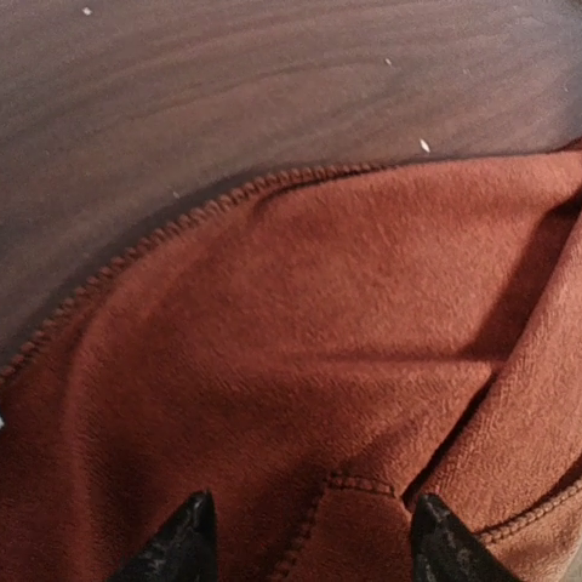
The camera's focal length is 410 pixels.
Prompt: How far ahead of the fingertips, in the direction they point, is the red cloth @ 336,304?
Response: approximately 6.3 centimetres

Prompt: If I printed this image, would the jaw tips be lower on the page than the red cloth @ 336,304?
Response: yes

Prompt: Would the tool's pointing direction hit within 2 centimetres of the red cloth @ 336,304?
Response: no

